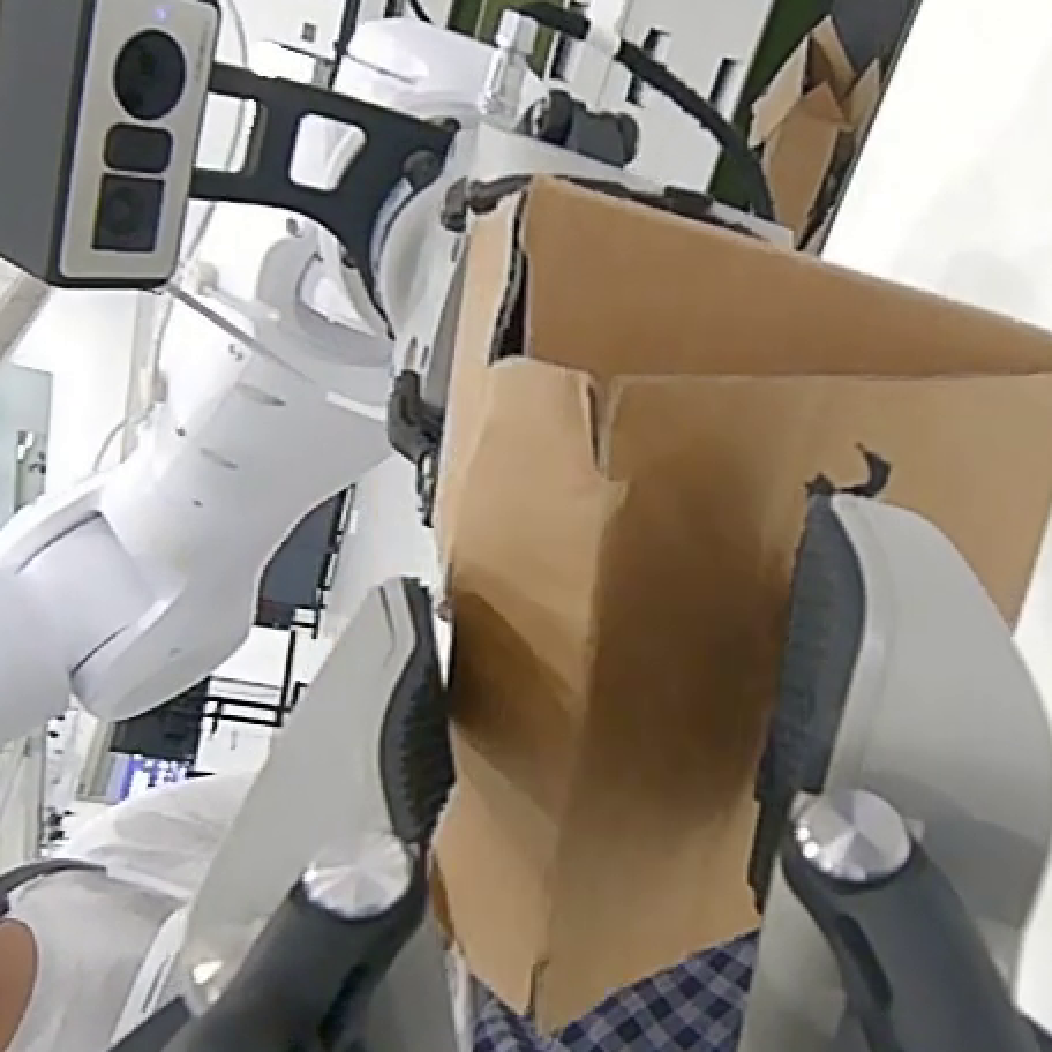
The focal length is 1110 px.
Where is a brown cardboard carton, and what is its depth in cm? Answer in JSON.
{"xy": [621, 817], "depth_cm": 12.8}
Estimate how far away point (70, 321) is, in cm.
562.6
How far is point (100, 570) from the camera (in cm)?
49.4
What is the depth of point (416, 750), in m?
0.11
